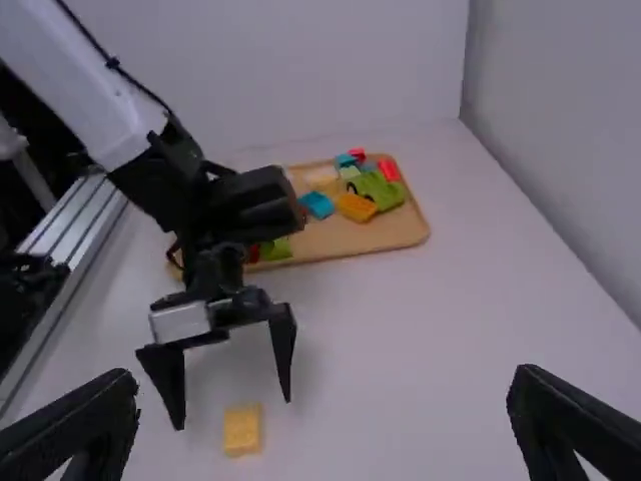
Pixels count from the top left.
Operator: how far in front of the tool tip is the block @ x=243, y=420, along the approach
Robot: 185 millimeters
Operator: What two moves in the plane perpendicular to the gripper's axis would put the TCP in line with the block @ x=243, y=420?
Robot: left 74 millimeters, down 232 millimeters
